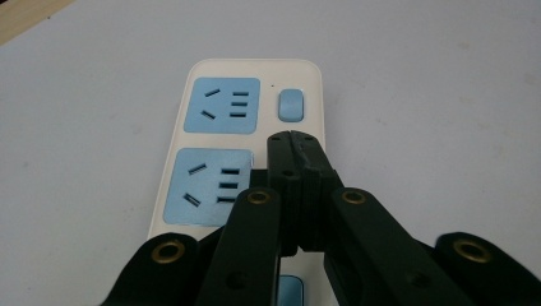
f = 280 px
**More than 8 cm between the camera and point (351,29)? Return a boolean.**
true

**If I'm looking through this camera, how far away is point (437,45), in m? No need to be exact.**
about 0.19 m

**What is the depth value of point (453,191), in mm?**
about 138 mm

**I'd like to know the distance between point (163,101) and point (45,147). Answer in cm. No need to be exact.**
about 7 cm

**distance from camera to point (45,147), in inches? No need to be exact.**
about 6 in

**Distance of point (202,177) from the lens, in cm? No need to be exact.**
about 12 cm

